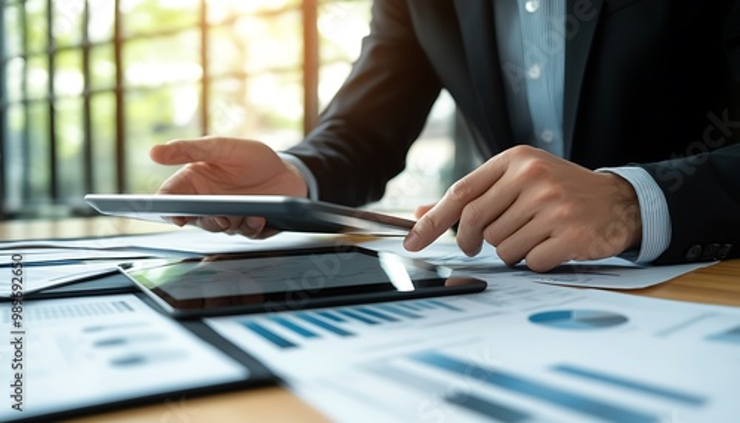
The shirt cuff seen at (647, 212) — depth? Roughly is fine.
773 mm

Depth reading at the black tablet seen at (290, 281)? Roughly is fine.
656 mm

